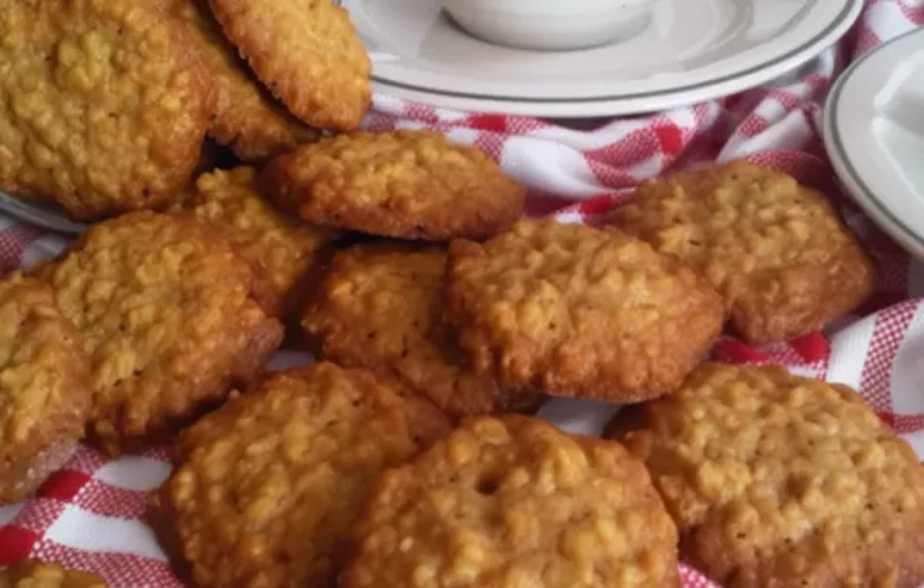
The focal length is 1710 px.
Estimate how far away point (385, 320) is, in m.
0.437
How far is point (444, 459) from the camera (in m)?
0.385
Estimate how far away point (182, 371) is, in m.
0.421
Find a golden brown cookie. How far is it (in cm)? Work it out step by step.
Location: (579, 313)
Edge pixels: (447, 288), (715, 334)
Apparent size = sqrt((715 - 447)^2 + (334 - 288)^2) = 272 px
Real size: about 6.7 cm
Depth = focal length * real size / apparent size = 1710 * 6.7 / 272 = 42.1 cm
